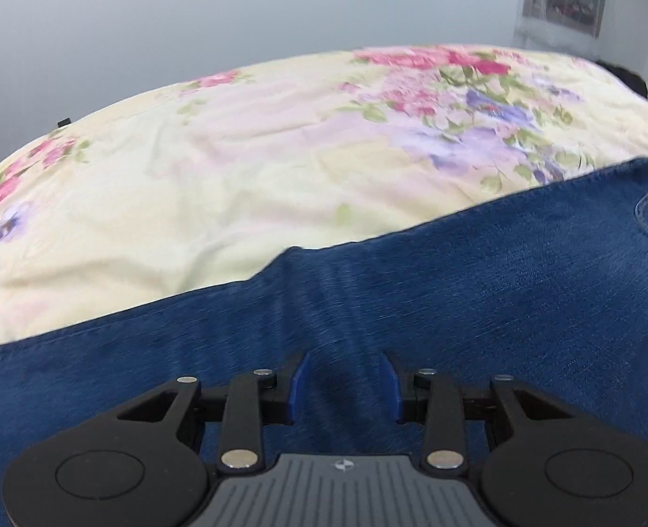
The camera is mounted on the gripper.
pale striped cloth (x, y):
no pale striped cloth in view
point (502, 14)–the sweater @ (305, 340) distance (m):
not in frame
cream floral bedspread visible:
Y
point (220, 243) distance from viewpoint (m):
0.260
